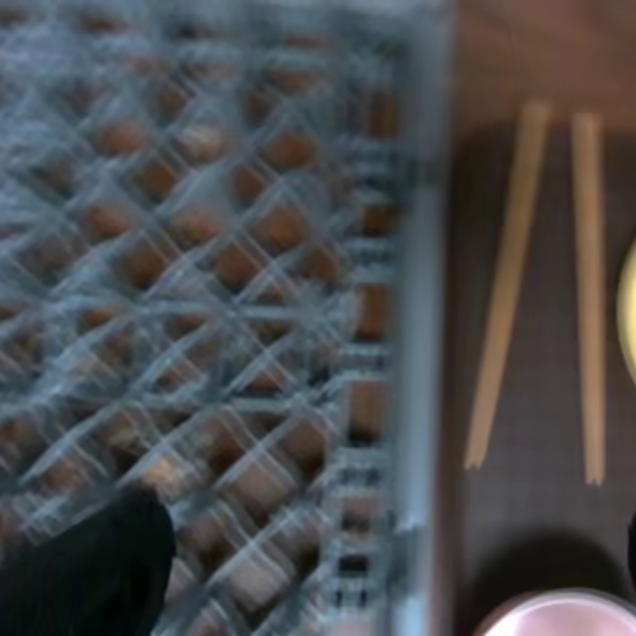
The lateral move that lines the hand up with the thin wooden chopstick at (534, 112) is 9.4 cm to the right.
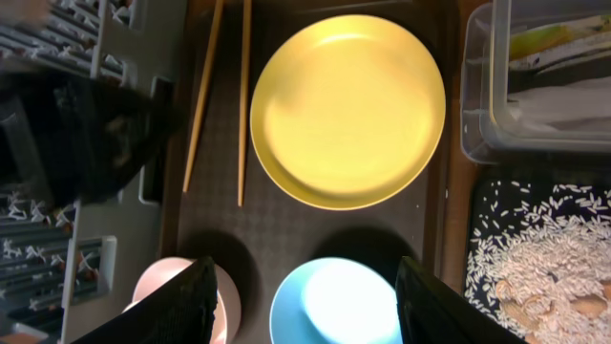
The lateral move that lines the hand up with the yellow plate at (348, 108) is 4.4 cm to the right.
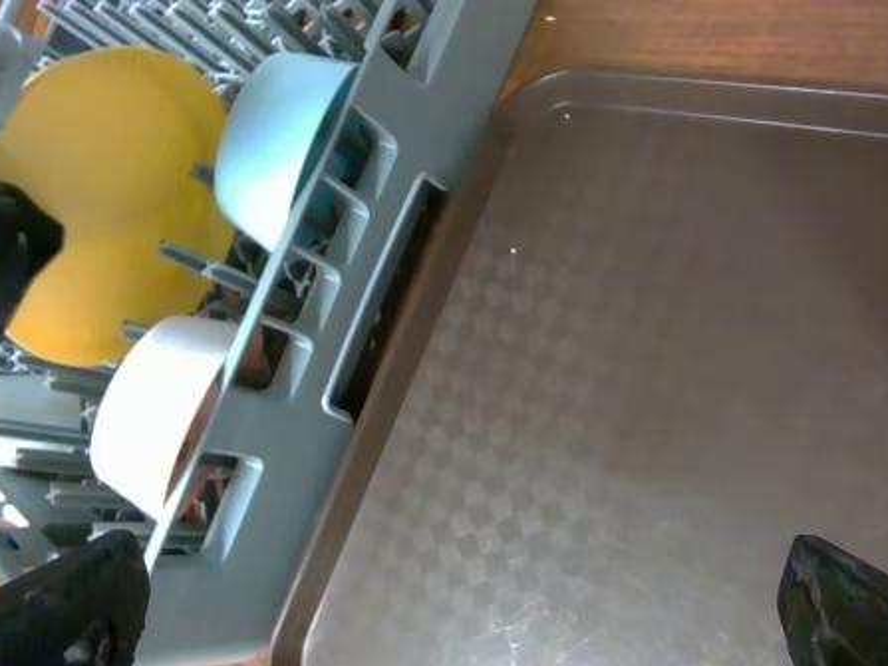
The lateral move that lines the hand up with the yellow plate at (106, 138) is 17.2 cm to the left.
